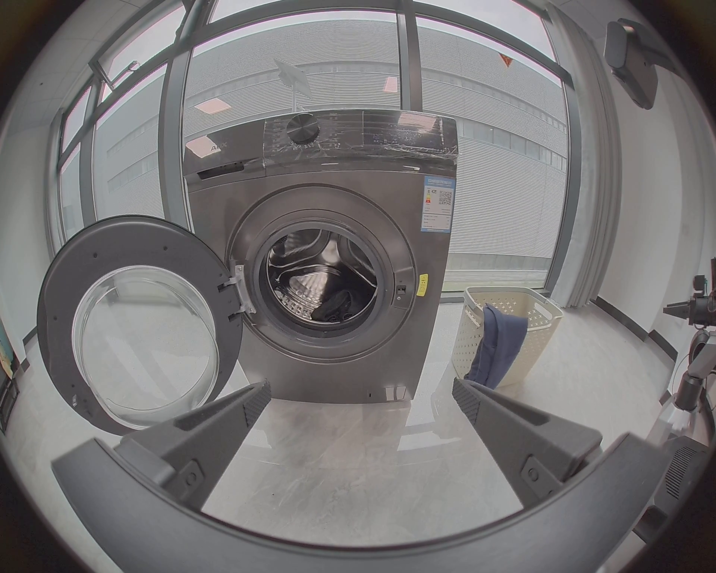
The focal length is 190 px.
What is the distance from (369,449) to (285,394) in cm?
33.6

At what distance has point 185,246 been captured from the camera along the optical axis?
0.281 m

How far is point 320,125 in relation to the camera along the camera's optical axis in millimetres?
284

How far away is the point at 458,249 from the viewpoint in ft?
3.939

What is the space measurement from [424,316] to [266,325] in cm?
41.1

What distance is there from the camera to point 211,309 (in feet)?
1.148

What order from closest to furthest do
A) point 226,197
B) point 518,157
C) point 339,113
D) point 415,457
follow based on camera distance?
point 339,113, point 226,197, point 415,457, point 518,157

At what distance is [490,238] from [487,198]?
0.275m

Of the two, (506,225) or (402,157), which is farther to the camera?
(506,225)

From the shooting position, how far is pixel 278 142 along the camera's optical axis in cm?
29.0

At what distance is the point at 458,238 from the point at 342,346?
3.519 feet

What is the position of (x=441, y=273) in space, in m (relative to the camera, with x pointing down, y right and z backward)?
(-0.028, 0.187, -0.412)

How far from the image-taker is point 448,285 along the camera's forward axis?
4.310 ft

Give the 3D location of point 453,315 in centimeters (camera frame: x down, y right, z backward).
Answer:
(18.7, 60.1, -114.1)

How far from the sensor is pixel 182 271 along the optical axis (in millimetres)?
285

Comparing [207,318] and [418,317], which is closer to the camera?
[207,318]

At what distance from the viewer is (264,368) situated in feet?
1.792

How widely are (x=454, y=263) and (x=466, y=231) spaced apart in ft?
0.759

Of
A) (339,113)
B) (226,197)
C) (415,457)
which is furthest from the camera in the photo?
(415,457)

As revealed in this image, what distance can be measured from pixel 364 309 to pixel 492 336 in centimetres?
38.3

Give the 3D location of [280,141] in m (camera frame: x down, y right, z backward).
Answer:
(-0.265, -0.142, -0.290)

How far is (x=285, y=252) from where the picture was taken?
67.8 cm

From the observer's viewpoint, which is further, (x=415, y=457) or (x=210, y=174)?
(x=415, y=457)
